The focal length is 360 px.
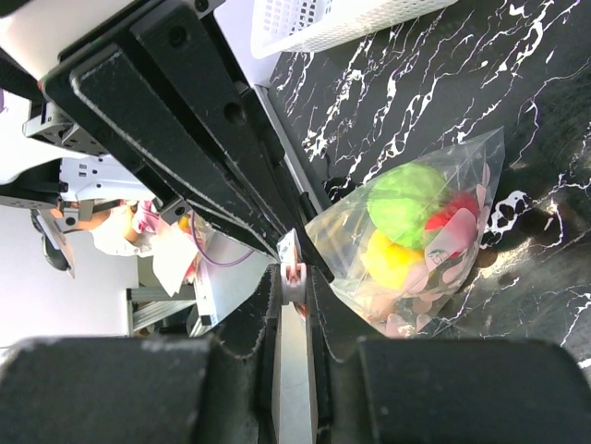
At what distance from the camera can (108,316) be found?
2228mm

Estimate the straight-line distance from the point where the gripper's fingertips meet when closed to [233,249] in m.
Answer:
0.70

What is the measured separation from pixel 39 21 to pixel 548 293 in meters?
0.36

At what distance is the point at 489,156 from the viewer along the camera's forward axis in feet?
1.01

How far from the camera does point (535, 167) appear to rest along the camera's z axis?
1.004ft

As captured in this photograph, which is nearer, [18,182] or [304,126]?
[18,182]

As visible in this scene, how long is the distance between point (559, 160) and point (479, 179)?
64mm

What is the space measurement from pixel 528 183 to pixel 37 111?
392 millimetres

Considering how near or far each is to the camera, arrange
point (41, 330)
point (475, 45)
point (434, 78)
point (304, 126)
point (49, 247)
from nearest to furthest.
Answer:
point (475, 45) → point (434, 78) → point (304, 126) → point (49, 247) → point (41, 330)

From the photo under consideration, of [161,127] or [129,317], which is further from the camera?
[129,317]

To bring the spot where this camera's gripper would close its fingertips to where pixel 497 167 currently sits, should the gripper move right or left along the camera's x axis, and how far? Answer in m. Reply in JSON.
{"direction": "right", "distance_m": 0.176}

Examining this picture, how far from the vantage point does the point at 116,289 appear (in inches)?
91.68

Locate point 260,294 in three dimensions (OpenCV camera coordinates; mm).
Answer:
(-12, 21, 109)

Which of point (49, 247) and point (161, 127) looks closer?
point (161, 127)

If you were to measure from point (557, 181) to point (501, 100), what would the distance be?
0.09m

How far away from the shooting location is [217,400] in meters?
0.04

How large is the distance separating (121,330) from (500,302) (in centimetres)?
238.5

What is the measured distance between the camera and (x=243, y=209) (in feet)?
0.49

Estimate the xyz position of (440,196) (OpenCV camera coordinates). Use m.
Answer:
(0.111, -0.023, 0.281)

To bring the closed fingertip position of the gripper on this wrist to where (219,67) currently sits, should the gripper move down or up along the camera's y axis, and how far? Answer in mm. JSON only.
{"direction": "up", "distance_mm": 79}

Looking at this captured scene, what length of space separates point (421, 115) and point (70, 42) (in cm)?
36.4

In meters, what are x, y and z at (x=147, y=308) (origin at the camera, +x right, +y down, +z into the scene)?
(-1.077, 0.585, 2.554)

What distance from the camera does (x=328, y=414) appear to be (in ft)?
0.20

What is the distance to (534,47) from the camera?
1.024 ft

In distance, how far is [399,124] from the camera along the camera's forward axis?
43.8 centimetres

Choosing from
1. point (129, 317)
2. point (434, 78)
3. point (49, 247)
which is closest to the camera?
point (434, 78)

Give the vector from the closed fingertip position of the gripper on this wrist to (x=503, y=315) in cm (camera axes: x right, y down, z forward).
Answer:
(18.5, 6.1, 17.1)
